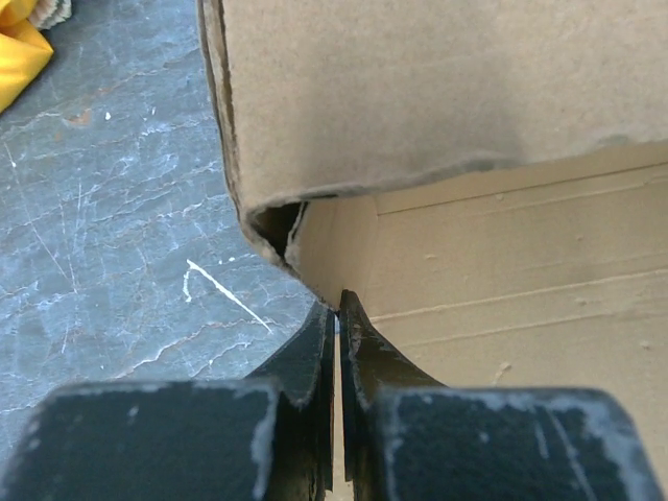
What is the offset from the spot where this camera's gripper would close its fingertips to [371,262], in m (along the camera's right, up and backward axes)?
(0.019, 0.012, -0.077)

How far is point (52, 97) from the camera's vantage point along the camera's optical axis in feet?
0.933

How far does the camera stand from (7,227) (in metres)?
0.266

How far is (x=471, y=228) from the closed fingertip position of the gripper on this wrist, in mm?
113

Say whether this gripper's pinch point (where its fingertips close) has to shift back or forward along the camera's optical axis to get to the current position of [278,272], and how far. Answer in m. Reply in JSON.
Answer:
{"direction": "forward", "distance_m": 0.088}

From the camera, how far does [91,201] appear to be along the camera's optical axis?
262mm

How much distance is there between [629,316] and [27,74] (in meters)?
0.400

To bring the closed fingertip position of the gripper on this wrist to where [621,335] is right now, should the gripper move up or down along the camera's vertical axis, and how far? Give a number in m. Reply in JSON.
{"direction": "down", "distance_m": 0.025}

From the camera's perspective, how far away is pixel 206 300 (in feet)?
0.783

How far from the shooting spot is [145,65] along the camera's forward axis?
0.281 meters

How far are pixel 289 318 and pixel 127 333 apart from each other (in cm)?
9.8

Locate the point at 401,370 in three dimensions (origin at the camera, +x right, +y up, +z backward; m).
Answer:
(0.012, -0.024, -0.082)

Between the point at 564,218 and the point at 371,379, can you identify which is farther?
the point at 564,218

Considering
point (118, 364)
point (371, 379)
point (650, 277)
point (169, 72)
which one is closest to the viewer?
point (371, 379)

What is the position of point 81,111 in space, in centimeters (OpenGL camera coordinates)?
(-17.9, 9.6, -27.9)

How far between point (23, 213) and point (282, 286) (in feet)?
0.608

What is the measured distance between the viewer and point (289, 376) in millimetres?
79

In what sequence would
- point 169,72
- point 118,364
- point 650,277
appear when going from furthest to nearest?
point 169,72
point 118,364
point 650,277

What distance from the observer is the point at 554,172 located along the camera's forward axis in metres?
0.227

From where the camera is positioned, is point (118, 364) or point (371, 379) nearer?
point (371, 379)

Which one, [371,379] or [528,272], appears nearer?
[371,379]

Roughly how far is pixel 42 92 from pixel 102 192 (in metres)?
0.097

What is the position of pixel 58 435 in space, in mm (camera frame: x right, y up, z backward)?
(-22, -15, -32)

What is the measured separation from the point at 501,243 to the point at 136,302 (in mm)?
215

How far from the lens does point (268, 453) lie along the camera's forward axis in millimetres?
34

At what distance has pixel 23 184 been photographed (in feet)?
0.892

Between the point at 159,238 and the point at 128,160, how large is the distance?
6.0 cm
